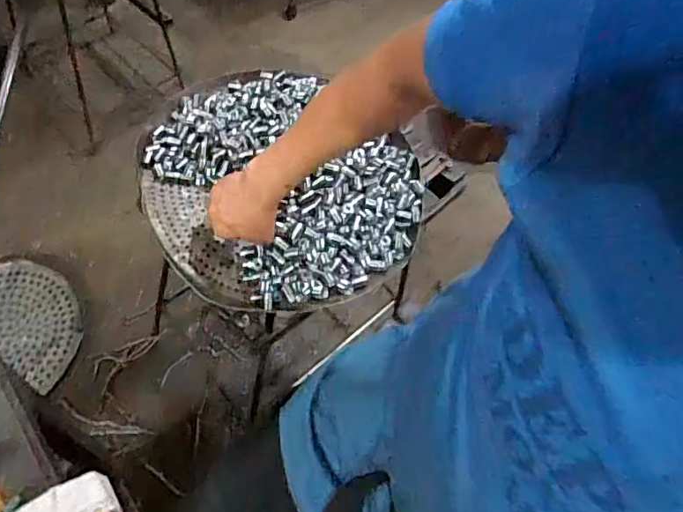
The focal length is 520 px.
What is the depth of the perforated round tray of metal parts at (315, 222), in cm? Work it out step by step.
Endpoints: (143, 190), (425, 190)
Physical span ≈ 38.7 cm
Apparent span = 425 − 143 = 282 px
Distance = focal length × physical span ÷ apparent span = 520 × 38.7 ÷ 282 = 71.4 cm
